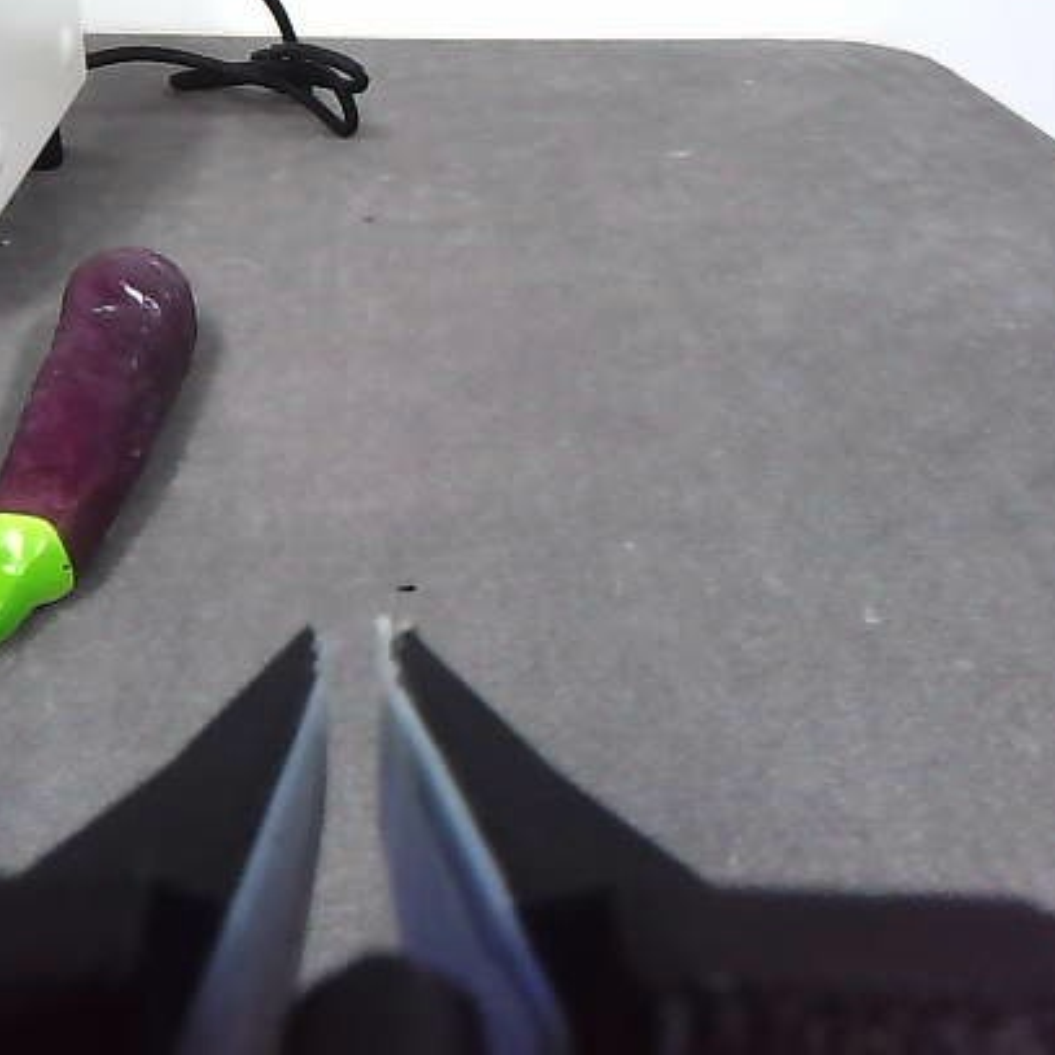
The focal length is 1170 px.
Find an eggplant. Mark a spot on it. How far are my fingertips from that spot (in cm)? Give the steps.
Where the fingertips would meet: at (367, 654), depth ≈ 13.4 cm
Eggplant: at (84, 441), depth ≈ 31.4 cm
Forward = object depth − fingertip depth = 31.4 − 13.4 = 18.0 cm
Right of the fingertips ≈ -7.6 cm
Down from the fingertips ≈ -2.2 cm
Distance = √(forward² + right² + down²) = √(18.0² + (-7.6)² + (-2.2)²) = 19.7 cm
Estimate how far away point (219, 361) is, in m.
0.409
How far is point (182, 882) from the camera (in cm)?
7.7
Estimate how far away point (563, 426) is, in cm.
38.1
